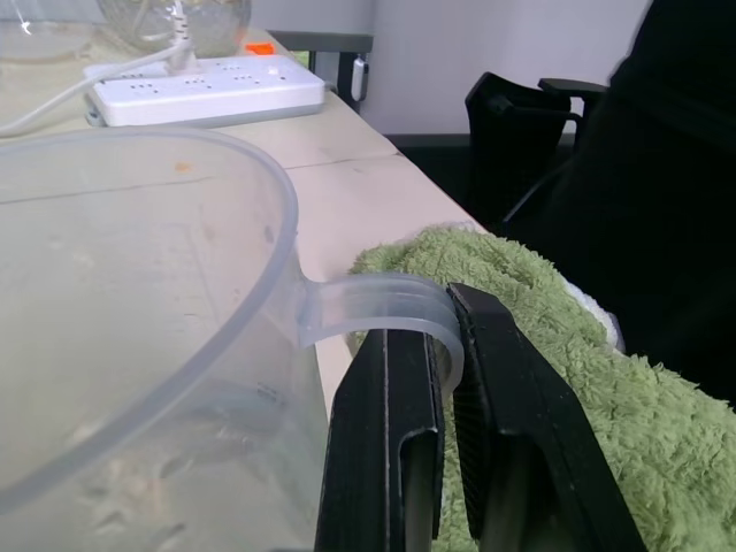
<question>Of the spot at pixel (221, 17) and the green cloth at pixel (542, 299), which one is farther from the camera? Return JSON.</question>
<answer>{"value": "spot at pixel (221, 17)"}</answer>
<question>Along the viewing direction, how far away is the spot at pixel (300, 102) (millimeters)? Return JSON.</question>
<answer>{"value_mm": 410}</answer>
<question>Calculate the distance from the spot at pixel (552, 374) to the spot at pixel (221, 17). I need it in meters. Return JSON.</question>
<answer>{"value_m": 0.524}</answer>
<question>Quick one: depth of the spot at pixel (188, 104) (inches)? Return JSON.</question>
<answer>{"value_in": 14.0}</answer>
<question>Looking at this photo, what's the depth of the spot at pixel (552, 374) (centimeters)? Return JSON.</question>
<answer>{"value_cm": 6.8}</answer>
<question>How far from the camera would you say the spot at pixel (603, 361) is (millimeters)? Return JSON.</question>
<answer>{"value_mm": 153}</answer>
